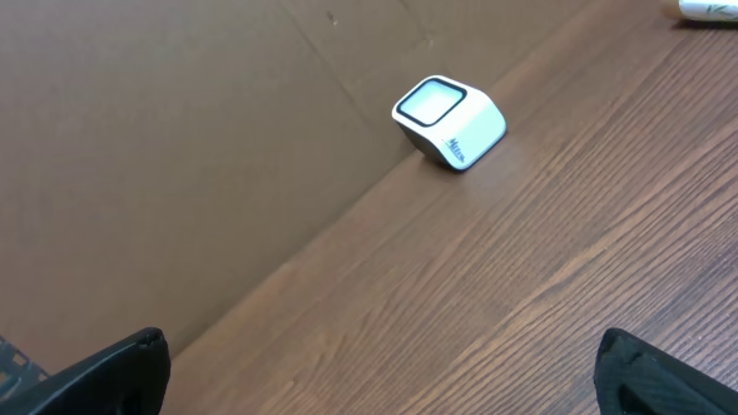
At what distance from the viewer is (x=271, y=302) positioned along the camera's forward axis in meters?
0.565

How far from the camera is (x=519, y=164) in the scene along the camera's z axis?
1.425 ft

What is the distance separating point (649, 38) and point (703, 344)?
391 mm

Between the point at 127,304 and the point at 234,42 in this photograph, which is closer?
the point at 234,42

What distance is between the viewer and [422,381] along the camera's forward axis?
0.993 ft

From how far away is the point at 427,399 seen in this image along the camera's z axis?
0.946 ft

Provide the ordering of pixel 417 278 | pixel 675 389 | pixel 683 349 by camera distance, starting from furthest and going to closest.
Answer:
pixel 417 278
pixel 683 349
pixel 675 389

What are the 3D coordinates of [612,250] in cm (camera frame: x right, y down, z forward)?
(17.2, 3.0, 28.3)

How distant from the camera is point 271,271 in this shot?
66.5 centimetres

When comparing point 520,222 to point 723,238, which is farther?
point 520,222

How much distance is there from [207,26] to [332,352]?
440 millimetres

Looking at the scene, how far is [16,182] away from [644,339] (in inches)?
27.71

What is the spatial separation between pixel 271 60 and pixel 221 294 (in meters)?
0.367

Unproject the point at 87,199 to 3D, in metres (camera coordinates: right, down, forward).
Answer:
(-0.391, -0.010, 0.566)

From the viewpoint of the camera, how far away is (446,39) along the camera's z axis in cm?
61.2

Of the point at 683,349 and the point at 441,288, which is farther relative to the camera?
the point at 441,288

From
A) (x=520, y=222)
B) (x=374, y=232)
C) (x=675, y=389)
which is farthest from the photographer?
(x=374, y=232)

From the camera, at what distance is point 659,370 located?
0.227ft

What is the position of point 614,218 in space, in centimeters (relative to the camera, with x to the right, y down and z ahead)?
(18.4, 0.8, 30.0)

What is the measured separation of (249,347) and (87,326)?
30.1cm

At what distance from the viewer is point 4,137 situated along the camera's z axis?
0.520 m

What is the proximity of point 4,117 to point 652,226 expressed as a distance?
706 mm

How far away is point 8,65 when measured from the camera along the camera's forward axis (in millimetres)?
496
